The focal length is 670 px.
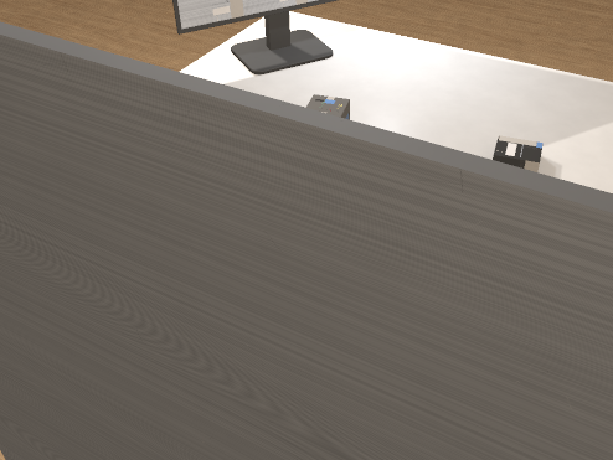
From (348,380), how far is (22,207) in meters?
0.431

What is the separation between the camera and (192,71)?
1601 mm

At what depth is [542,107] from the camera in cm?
143.8

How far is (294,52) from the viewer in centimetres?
164.3

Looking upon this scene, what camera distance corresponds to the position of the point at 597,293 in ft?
1.453

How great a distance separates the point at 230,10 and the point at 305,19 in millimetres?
342

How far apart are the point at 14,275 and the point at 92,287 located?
169mm

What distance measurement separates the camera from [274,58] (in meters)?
1.620

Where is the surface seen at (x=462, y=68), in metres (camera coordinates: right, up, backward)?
(0.371, 0.383, -1.581)

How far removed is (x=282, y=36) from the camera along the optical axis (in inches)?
64.82

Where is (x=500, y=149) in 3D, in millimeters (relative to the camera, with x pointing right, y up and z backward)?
(370, 153, -1266)

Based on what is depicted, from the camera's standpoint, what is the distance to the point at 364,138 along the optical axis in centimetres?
47.3

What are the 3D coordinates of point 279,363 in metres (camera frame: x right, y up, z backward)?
(-0.027, -0.139, -0.701)

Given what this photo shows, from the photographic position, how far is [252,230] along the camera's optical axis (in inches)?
23.42

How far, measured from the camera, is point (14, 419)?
4.318ft
